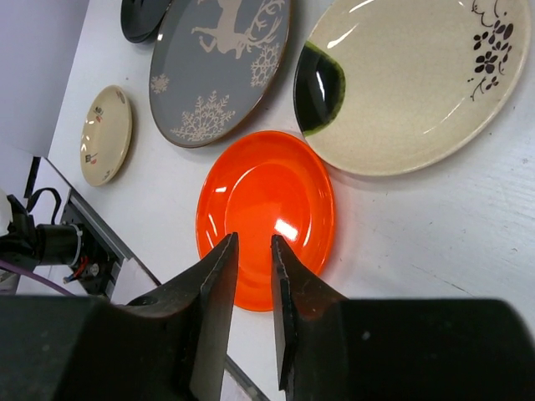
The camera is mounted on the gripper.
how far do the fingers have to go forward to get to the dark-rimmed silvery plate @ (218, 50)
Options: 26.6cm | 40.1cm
26.6cm
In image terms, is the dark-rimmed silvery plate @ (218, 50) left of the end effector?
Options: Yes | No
Yes
